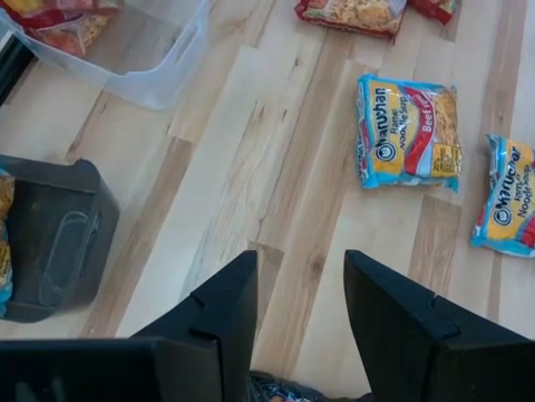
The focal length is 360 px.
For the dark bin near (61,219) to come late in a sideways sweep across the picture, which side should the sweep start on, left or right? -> right
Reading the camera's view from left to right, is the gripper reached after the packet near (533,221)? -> no
